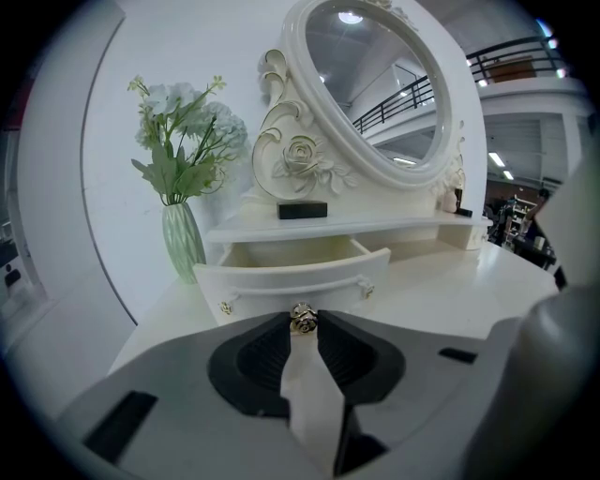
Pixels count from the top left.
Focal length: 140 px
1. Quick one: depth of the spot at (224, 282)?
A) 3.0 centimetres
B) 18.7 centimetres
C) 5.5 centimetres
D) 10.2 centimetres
D
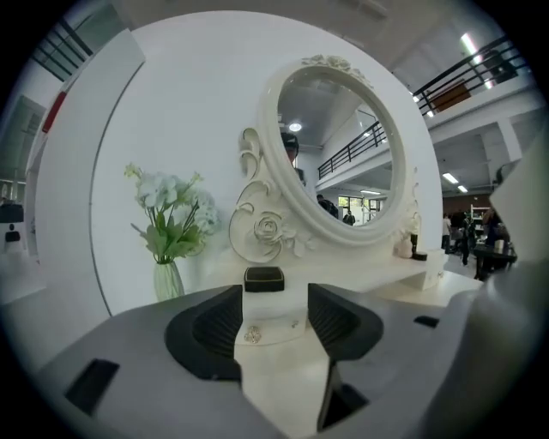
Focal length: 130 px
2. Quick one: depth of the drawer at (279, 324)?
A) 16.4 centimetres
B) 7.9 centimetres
A
